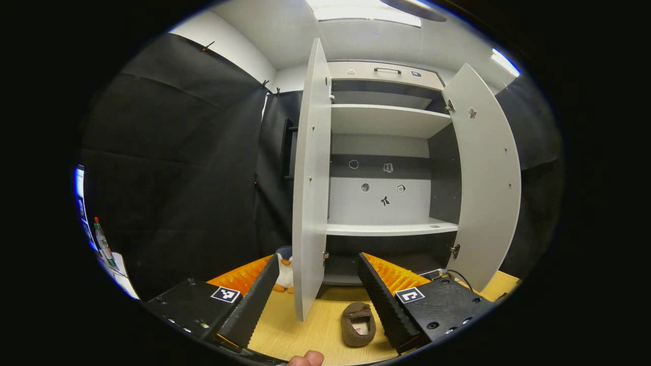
The depth of the spot at (373, 133) is 69.2 cm.
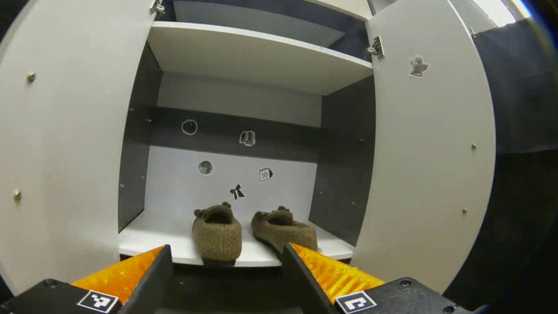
The depth of the hinges located at (376, 47) is 40.1 cm.
